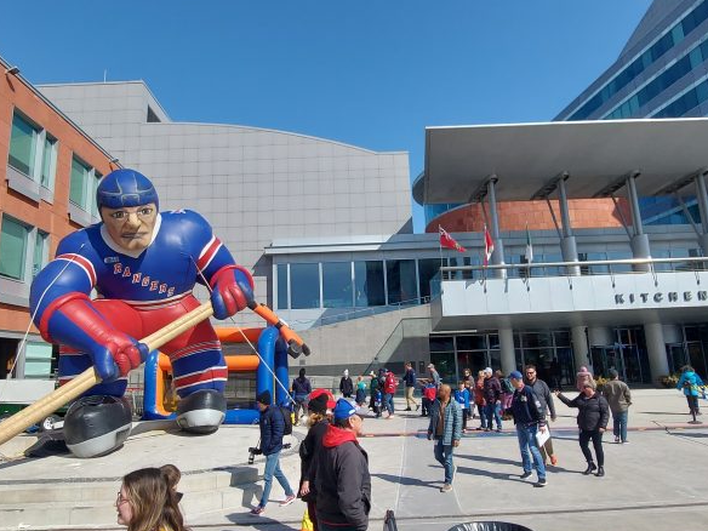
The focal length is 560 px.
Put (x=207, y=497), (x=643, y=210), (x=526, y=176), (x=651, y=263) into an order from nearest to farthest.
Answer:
(x=207, y=497) < (x=651, y=263) < (x=526, y=176) < (x=643, y=210)

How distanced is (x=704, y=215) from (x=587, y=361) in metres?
9.32

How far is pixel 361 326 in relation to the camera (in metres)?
26.6

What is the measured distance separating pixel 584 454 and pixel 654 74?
48086mm

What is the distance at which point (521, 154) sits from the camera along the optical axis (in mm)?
26206

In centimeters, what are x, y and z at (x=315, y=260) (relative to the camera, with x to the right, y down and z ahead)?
(-219, -32, 3190)

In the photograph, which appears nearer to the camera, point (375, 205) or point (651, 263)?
point (651, 263)

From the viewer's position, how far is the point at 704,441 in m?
12.1

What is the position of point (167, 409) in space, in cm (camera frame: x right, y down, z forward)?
(-530, 408, 1590)

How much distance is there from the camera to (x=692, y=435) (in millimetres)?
12866

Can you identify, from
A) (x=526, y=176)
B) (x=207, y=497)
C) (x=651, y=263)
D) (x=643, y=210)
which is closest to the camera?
(x=207, y=497)

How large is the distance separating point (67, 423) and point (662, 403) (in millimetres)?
18567

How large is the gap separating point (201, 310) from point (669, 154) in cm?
2574

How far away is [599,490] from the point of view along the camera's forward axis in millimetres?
8534

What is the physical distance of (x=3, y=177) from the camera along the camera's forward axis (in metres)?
18.4

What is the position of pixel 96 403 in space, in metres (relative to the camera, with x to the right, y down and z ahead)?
(-4.11, 2.19, 8.87)

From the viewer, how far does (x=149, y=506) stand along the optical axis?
3254mm

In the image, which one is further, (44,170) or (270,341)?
(44,170)

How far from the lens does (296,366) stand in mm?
27939

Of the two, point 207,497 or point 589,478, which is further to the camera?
point 589,478

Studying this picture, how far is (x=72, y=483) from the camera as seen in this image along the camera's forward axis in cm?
752

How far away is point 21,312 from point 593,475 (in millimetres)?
18267

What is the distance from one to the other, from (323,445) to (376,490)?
4.27 m
